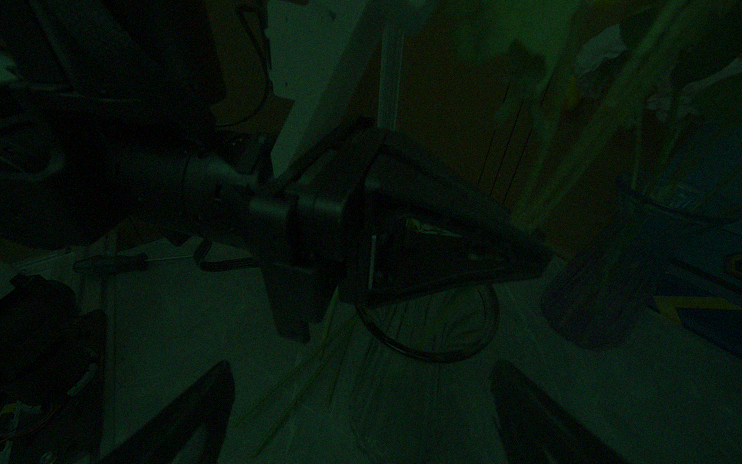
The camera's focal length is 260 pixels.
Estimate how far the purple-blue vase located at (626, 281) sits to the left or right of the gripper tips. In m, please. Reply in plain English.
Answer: 0.333 m to the right, approximately.
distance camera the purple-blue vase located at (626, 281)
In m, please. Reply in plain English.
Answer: It's roughly 0.324 m from the lens.
